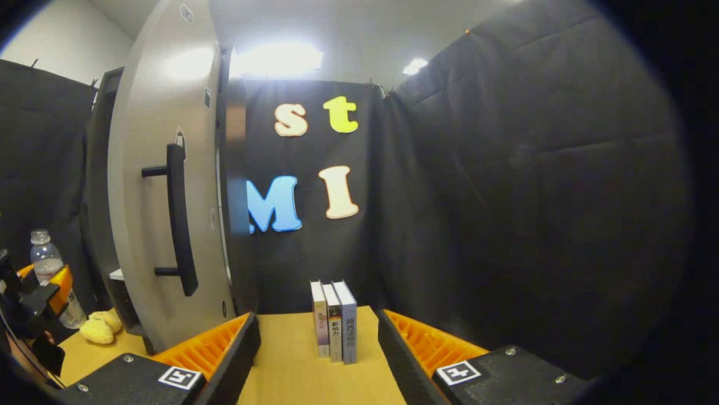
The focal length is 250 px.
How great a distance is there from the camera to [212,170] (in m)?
0.399

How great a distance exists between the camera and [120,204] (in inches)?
4.17

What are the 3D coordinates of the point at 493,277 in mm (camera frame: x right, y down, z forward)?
(476, 281, 720)

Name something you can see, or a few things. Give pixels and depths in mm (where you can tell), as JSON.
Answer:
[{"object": "wooden table", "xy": [299, 392]}, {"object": "door", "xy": [160, 184], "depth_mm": 172}]

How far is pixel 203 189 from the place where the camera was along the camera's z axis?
13.29 inches

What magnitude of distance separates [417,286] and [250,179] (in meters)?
0.924

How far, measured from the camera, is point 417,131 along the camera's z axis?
42.83 inches

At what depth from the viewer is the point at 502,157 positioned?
689mm

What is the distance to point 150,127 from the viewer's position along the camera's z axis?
147mm

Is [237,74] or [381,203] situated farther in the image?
[381,203]

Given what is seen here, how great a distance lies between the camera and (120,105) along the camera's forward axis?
0.096m

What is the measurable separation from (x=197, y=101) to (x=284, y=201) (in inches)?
31.89

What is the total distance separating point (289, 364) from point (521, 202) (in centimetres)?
85.9

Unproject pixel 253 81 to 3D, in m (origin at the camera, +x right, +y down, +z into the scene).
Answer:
(-0.605, -0.839, 1.211)

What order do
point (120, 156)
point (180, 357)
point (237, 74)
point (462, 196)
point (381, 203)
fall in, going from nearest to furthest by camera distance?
point (180, 357) < point (120, 156) < point (237, 74) < point (462, 196) < point (381, 203)

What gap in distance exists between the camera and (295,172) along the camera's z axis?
44.66 inches

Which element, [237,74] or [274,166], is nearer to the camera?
[237,74]

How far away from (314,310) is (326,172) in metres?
0.801
